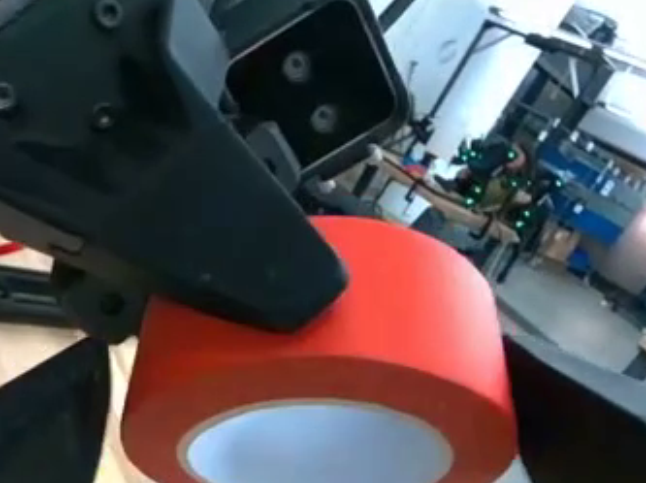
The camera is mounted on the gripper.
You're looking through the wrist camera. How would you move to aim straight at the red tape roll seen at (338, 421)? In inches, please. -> right by 0.1 in and down by 0.4 in
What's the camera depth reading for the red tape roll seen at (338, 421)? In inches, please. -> 4.4 in
